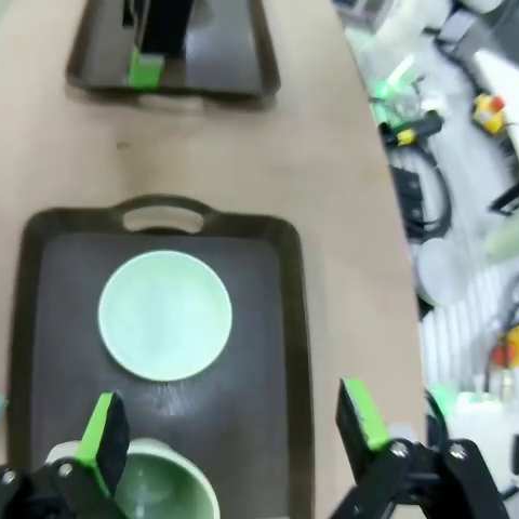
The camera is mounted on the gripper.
### If an object at the centre and the pale green tumbler were listed from right to left, would the pale green tumbler be listed before or after the centre object?
after

### If you read the photo like a line of Hebrew text, does the pale green tumbler come before or after the middle?
after

